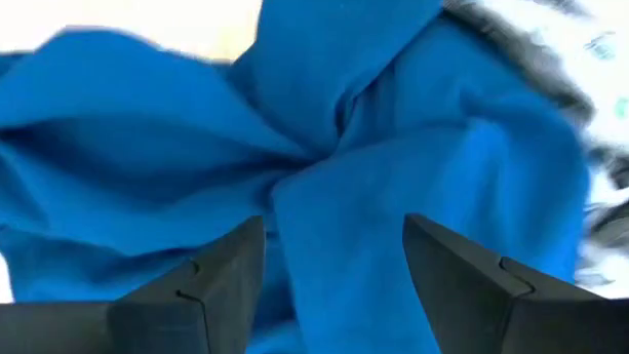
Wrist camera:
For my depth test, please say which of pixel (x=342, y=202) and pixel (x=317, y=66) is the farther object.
pixel (x=317, y=66)
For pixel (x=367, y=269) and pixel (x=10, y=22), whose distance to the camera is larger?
pixel (x=10, y=22)
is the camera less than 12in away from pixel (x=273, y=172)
yes
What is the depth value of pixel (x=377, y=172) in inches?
4.6in
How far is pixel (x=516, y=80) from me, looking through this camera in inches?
5.6in
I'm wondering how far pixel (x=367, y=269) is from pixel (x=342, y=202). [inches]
1.0in
